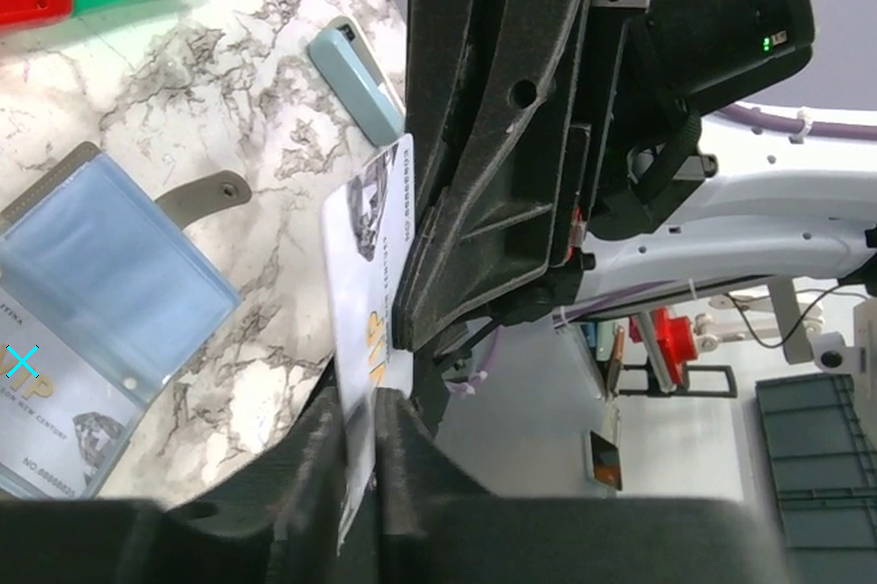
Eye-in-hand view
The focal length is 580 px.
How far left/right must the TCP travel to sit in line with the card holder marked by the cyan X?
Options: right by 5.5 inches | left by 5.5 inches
left by 5.5 inches
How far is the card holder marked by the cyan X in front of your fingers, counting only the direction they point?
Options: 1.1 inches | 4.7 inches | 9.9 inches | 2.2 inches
2.2 inches
